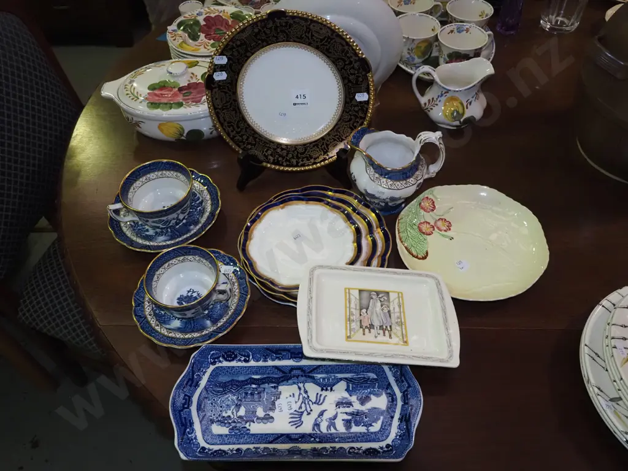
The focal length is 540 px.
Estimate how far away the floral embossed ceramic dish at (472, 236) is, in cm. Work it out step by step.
Edge pixels: (396, 245), (548, 245)
True span ≈ 21.0 cm
Span in pixels = 548 - 396 = 152 px
Distance = focal length × true span / span in pixels = 540 × 21.0 / 152 = 74.6 cm
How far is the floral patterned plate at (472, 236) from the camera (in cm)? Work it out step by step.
Edge pixels: (396, 245), (548, 245)
True span ≈ 21.0 cm
Span in pixels = 548 - 396 = 152 px
Distance = focal length × true span / span in pixels = 540 × 21.0 / 152 = 74.6 cm
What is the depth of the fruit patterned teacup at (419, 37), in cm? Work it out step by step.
Edge pixels: (415, 13), (415, 68)
True span ≈ 10.5 cm
Span in pixels = 68 - 13 = 55 px
Distance = focal length × true span / span in pixels = 540 × 10.5 / 55 = 103.1 cm
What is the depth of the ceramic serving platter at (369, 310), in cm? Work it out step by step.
Edge pixels: (297, 309), (458, 320)
True span ≈ 19.9 cm
Span in pixels = √((458 - 297)² + (320 - 309)²) = 161 px
Distance = focal length × true span / span in pixels = 540 × 19.9 / 161 = 66.7 cm
